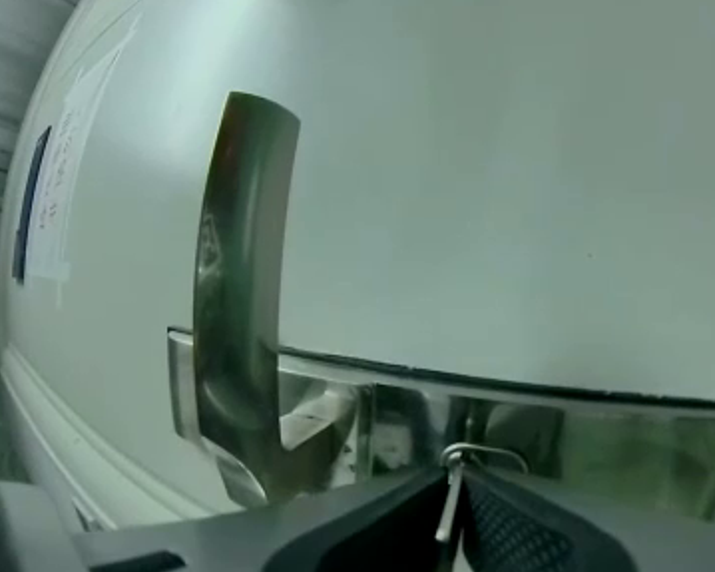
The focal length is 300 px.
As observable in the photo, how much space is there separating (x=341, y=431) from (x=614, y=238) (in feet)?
0.462

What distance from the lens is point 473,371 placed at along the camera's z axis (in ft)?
0.366

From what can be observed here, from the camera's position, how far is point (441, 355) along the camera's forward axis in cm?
11.9

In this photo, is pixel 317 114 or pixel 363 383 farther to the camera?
pixel 317 114

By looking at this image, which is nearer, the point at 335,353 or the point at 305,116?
the point at 335,353

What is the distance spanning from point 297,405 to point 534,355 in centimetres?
10.5

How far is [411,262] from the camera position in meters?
0.127

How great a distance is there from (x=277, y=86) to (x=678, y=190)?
0.711 feet

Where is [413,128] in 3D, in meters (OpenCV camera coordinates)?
(0.022, -0.073, 0.132)

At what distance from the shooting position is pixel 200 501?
19.4cm

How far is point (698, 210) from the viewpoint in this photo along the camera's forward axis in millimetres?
72

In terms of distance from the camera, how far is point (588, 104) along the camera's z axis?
9.7 centimetres

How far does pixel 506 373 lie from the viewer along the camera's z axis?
4.15 inches

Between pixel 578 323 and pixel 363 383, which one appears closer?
pixel 578 323

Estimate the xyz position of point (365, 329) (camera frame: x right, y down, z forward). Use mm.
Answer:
(3, 19, 135)

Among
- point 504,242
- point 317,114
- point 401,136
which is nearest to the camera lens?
point 504,242

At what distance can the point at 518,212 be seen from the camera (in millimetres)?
108

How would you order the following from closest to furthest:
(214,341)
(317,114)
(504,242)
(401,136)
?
1. (214,341)
2. (504,242)
3. (401,136)
4. (317,114)

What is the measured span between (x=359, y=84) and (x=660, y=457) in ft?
0.743

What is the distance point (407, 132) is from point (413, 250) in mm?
56

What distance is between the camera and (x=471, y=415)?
0.103 metres

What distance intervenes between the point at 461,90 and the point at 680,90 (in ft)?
0.353

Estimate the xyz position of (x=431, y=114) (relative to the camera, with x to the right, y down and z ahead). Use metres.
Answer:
(0.029, -0.080, 0.129)
